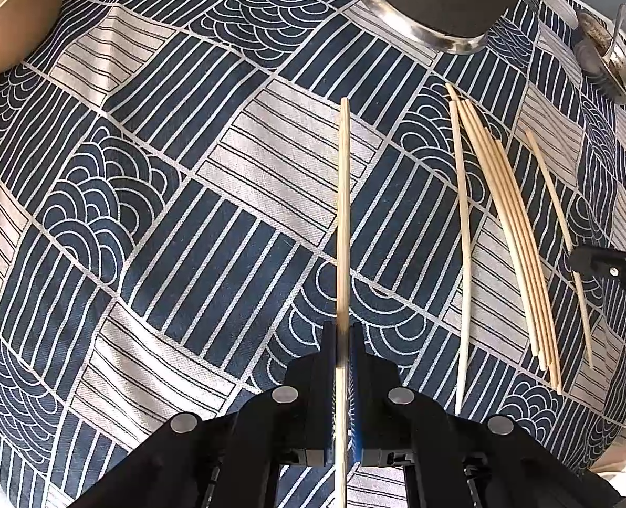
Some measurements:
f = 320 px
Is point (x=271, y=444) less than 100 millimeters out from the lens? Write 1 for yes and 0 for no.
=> 1
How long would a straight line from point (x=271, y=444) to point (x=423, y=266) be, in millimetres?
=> 130
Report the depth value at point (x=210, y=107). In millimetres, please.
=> 156
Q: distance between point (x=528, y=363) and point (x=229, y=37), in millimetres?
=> 286
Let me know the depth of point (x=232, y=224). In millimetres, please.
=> 152
